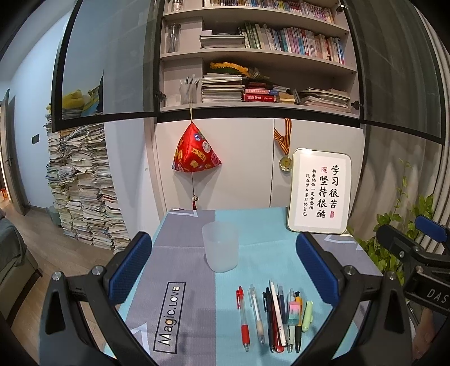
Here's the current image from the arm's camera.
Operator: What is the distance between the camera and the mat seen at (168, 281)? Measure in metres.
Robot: ~0.309 m
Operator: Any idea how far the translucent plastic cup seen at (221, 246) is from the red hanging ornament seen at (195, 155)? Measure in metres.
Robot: ~0.376 m
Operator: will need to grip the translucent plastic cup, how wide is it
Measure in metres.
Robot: ~0.070 m
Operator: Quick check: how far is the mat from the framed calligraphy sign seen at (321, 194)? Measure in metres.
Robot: ~0.454 m
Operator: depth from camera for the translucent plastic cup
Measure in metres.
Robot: ~0.311 m
